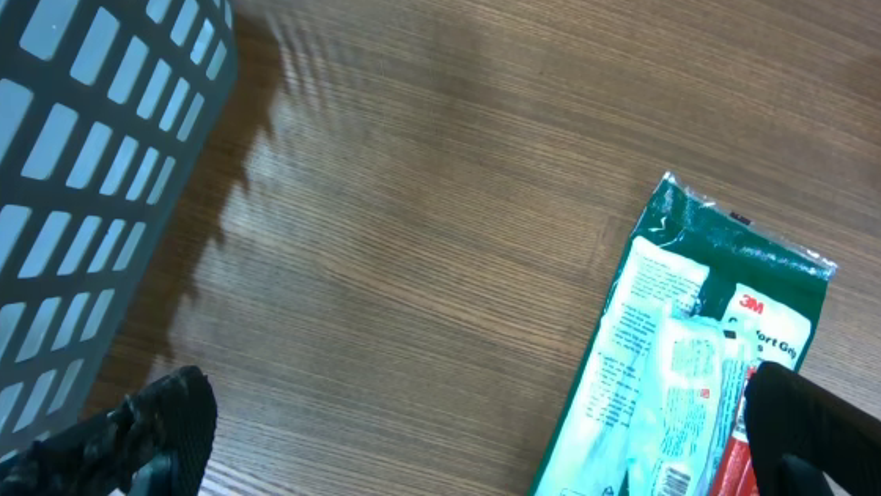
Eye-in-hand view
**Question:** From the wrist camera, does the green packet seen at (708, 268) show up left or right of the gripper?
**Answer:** right

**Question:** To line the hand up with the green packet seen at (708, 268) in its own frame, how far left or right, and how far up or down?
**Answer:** right by 14.5cm, down by 10.2cm

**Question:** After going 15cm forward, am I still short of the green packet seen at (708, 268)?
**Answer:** yes

